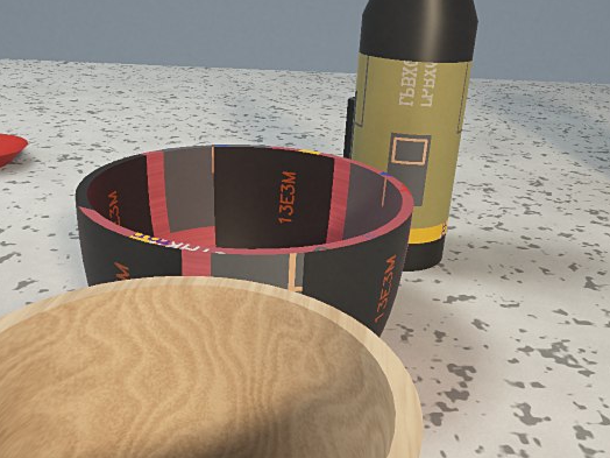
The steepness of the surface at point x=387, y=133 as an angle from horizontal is 90 degrees.
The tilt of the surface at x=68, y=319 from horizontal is 82 degrees.
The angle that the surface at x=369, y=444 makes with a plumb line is 9 degrees.
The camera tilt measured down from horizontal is 22 degrees.
